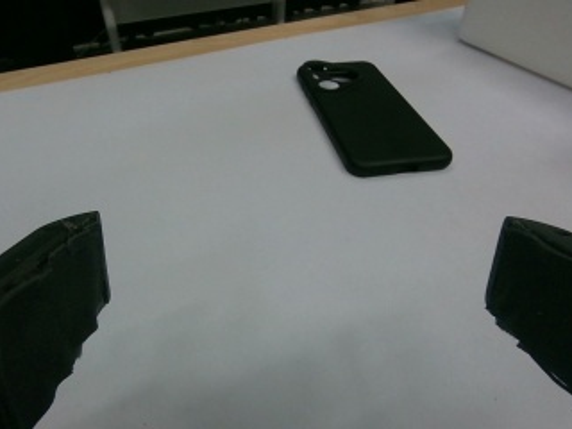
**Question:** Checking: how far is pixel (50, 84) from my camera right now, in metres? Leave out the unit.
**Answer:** 0.344

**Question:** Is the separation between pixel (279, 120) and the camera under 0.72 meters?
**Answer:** yes

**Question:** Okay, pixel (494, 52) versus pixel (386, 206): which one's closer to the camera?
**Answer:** pixel (386, 206)

